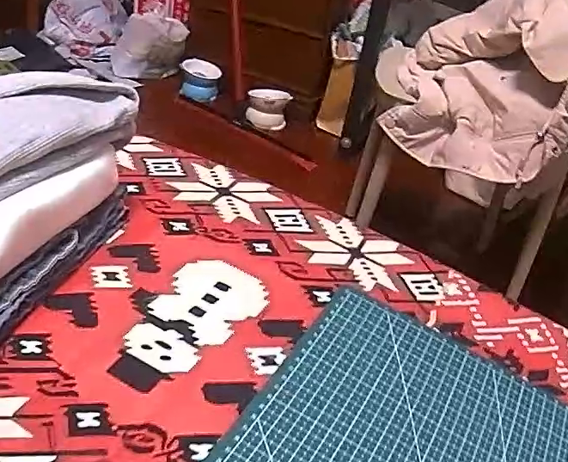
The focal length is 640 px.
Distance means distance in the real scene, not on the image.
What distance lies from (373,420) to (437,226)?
1345mm

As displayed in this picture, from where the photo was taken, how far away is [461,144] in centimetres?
105.5

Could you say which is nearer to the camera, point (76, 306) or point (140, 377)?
point (140, 377)

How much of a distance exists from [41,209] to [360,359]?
23.7cm

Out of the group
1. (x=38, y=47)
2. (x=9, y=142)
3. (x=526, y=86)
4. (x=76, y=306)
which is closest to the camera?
(x=9, y=142)

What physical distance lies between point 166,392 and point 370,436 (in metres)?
0.131

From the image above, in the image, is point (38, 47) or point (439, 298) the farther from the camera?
point (38, 47)

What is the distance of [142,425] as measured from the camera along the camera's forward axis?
0.348 metres

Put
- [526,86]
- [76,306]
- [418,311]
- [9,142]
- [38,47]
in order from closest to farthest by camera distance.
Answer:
[9,142]
[76,306]
[418,311]
[526,86]
[38,47]

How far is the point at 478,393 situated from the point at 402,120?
71.5 cm

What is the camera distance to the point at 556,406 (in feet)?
1.445

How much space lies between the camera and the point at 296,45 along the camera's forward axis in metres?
1.891

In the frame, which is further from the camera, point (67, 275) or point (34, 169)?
point (67, 275)

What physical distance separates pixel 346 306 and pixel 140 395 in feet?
0.590

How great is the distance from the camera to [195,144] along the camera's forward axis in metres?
1.755

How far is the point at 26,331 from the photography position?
0.388 m

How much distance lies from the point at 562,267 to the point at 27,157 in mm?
1582

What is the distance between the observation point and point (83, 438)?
13.04 inches

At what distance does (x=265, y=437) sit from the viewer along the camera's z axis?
0.360 m

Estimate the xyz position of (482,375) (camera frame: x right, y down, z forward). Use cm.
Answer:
(15.1, 10.0, 45.1)

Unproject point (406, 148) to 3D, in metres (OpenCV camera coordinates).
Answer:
(0.214, -0.147, 1.094)

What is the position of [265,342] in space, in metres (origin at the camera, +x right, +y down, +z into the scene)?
(-0.013, 0.076, 0.430)

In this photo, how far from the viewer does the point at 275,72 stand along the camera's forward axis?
196.2 centimetres
